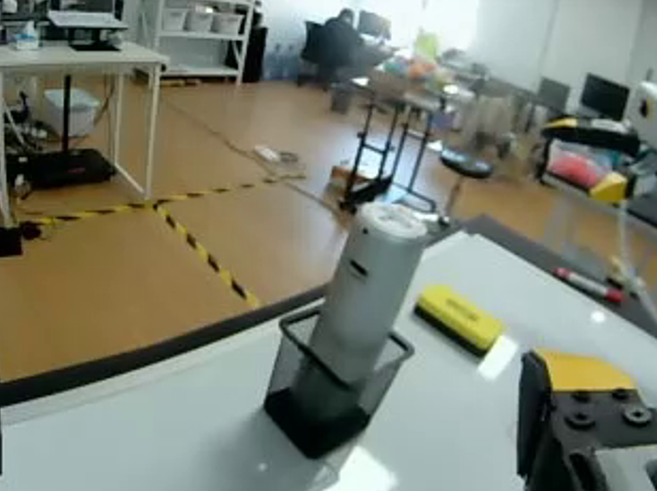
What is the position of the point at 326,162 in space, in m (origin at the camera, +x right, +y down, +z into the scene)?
(-0.012, -0.602, 3.252)

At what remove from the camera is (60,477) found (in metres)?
0.249

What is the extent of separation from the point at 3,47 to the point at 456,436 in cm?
204.3

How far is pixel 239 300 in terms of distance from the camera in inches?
66.79

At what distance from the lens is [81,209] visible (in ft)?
6.258

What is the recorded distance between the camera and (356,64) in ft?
16.795

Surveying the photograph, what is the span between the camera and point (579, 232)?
288.9cm

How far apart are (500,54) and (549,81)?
63.8 cm

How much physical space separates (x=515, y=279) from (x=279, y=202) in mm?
1930

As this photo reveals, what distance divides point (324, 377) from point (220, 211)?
2041 millimetres

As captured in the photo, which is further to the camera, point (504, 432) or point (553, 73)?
point (553, 73)

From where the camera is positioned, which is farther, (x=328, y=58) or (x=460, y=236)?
(x=328, y=58)

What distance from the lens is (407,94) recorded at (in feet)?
6.935

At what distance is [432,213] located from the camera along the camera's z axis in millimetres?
2917

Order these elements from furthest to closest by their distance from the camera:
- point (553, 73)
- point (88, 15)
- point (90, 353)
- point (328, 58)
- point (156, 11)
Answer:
point (328, 58) → point (553, 73) → point (156, 11) → point (88, 15) → point (90, 353)

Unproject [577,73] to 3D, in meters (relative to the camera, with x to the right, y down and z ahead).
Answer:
(2.699, -1.655, 3.991)

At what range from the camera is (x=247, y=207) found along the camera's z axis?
235.6cm

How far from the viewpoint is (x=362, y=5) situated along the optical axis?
534.1 cm

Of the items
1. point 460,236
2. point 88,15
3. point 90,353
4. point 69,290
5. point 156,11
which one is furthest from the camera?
point 156,11

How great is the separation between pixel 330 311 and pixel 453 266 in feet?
1.335

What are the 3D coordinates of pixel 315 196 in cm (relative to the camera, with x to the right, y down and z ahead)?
(-7.6, -29.2, 269.5)

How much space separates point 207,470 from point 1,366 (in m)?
1.176
